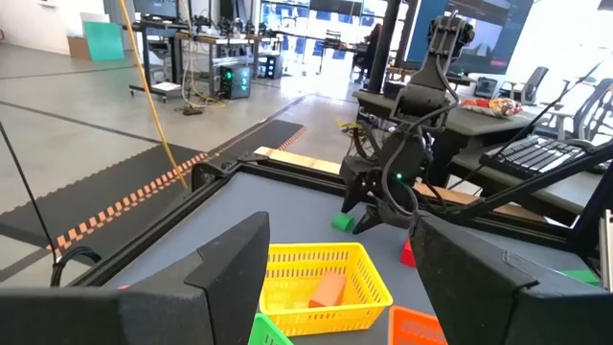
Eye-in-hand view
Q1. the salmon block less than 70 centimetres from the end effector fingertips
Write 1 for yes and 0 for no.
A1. 1

